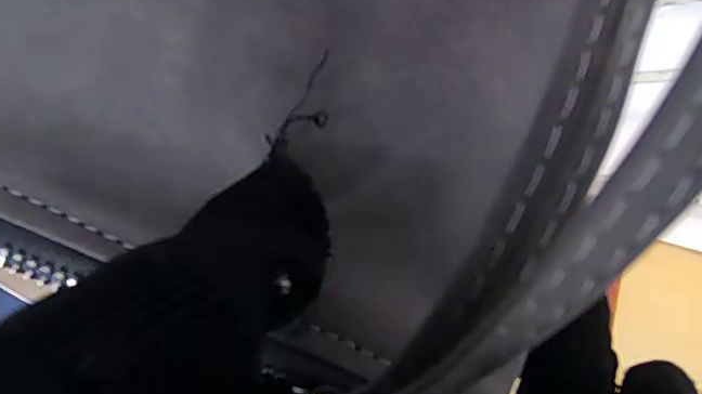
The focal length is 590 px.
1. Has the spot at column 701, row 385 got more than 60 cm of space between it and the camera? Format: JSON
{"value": false}
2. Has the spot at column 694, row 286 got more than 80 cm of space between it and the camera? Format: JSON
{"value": false}
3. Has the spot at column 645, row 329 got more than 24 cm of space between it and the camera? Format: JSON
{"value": true}
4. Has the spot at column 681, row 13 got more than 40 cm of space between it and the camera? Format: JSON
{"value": false}
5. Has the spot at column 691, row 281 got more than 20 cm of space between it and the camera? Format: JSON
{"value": true}
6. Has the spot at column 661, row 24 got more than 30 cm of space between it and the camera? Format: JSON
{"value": false}
